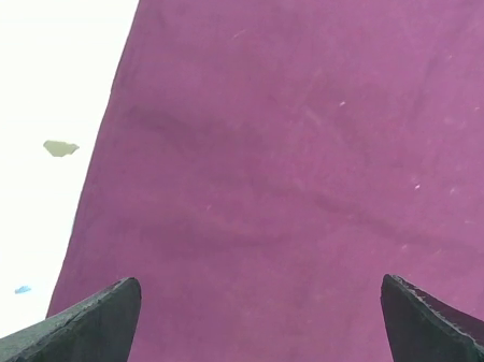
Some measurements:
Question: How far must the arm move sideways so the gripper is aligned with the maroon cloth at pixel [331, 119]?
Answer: Right by 41 millimeters

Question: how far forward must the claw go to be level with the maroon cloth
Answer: Approximately 156 millimeters

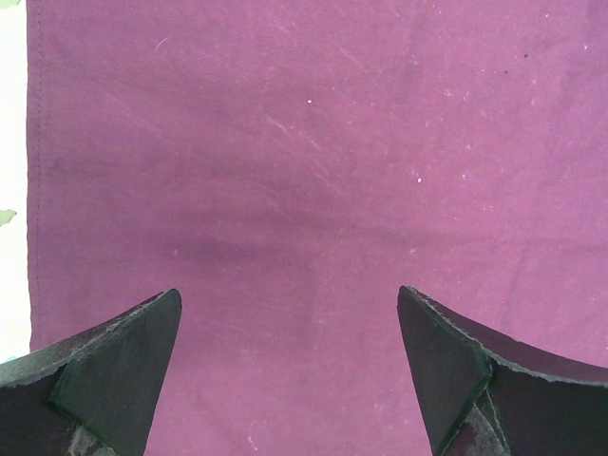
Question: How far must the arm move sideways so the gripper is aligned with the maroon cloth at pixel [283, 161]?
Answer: Left by 7 millimeters

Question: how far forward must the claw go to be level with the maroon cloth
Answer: Approximately 92 millimeters

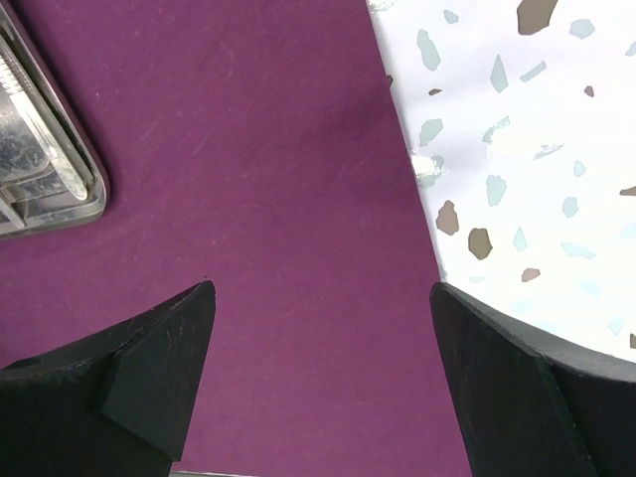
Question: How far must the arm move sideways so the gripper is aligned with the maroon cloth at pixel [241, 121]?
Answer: Left by 44 millimeters

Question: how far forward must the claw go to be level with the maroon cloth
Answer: Approximately 105 millimeters

